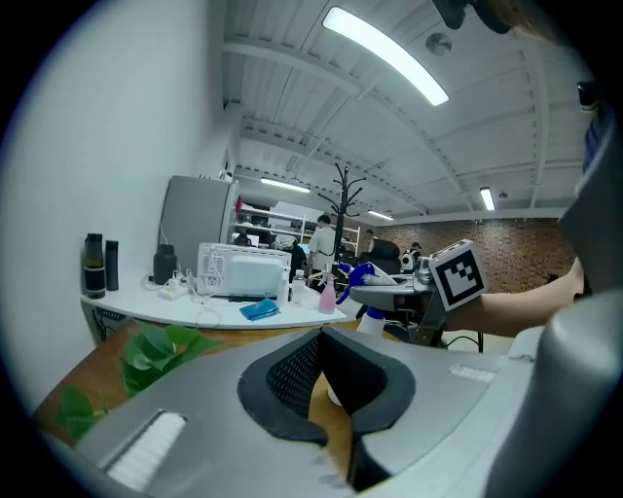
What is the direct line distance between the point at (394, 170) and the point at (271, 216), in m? 2.79 meters.
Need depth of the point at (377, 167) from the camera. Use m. 2.47 meters.
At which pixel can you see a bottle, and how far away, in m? (375, 314), 0.22 meters
